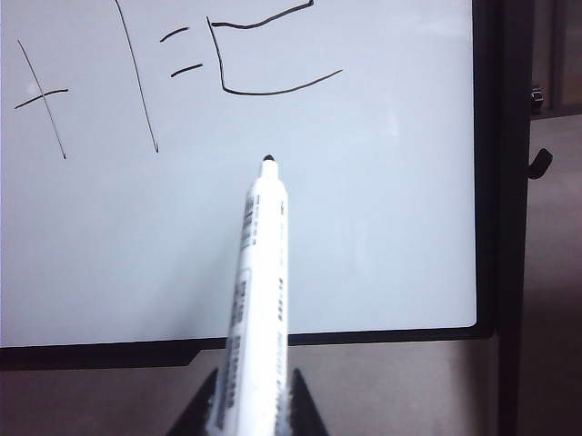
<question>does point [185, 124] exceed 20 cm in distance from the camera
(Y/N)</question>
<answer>Y.</answer>
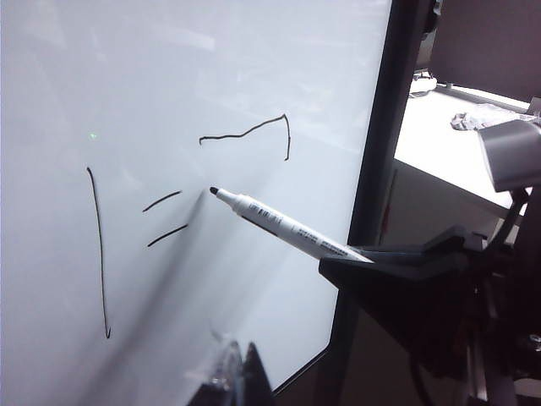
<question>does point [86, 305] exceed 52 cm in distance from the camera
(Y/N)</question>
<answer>N.</answer>
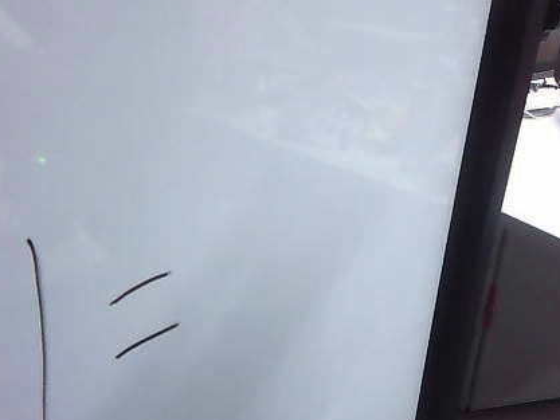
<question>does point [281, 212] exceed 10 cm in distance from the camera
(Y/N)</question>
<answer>Y.</answer>
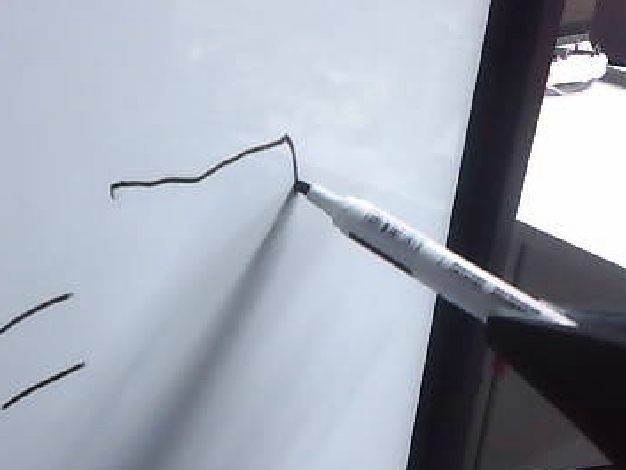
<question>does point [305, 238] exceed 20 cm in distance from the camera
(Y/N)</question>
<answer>Y.</answer>
